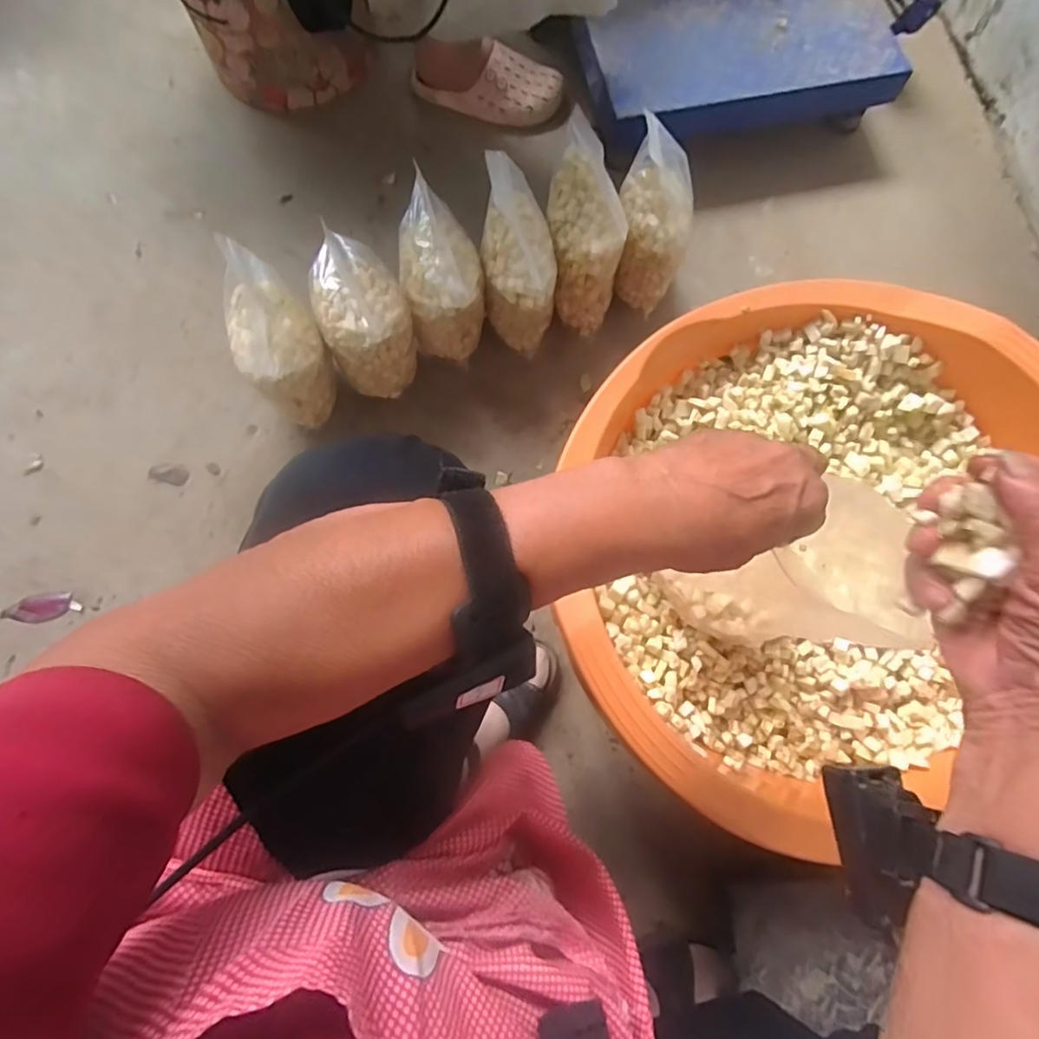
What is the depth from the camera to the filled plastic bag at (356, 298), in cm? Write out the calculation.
Edges: (321, 219), (406, 389)
Actual size across the line of sight ≈ 22.4 cm
Size in the image = sqrt((406 - 321)^2 + (389 - 219)^2) = 190 px
Focal length ≈ 570 px
Depth = focal length * actual size / size in the image = 570 * 22.4 / 190 = 67.2 cm
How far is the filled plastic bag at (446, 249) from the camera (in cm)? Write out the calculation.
Edges: (414, 161), (461, 364)
Actual size across the line of sight ≈ 24.7 cm
Size in the image = sqrt((461 - 414)^2 + (364 - 161)^2) = 208 px
Depth = focal length * actual size / size in the image = 570 * 24.7 / 208 = 67.7 cm
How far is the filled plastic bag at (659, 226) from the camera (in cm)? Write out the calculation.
Edges: (655, 115), (645, 315)
Actual size across the line of sight ≈ 24.4 cm
Size in the image = sqrt((655 - 645)^2 + (315 - 115)^2) = 200 px
Depth = focal length * actual size / size in the image = 570 * 24.4 / 200 = 69.5 cm
